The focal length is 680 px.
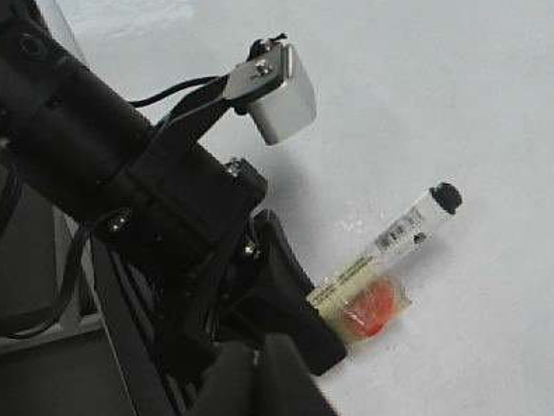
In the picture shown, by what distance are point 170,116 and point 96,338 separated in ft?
3.707

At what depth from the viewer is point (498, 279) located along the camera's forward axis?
1.055ft

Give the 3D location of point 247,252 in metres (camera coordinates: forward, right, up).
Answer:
(0.304, -0.013, -0.020)

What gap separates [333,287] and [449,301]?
2.18 inches

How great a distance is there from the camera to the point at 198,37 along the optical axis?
1.684 feet

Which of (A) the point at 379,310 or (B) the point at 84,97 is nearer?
(B) the point at 84,97

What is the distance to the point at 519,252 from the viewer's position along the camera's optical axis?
0.321m

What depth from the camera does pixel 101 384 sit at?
4.221ft

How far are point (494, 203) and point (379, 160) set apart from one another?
71 mm

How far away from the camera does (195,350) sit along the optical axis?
25.7cm

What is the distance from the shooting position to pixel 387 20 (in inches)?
16.39

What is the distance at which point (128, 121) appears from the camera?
0.939 feet

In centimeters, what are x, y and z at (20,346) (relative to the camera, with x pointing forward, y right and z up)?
(131.5, -49.3, -26.7)

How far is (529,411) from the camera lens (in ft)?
0.967

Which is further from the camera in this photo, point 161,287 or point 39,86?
point 161,287

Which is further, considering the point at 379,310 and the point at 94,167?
the point at 379,310

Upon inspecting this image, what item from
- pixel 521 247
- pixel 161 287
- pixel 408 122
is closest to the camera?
pixel 161 287

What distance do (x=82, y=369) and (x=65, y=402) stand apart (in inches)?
2.70

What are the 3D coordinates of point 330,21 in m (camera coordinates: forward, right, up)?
(0.442, 0.034, 0.120)

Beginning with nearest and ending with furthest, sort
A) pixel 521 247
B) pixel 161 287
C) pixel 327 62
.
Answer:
pixel 161 287
pixel 521 247
pixel 327 62

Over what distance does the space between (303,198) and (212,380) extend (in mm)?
309

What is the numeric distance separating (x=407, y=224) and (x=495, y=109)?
0.080 metres

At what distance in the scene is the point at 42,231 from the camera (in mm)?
1154
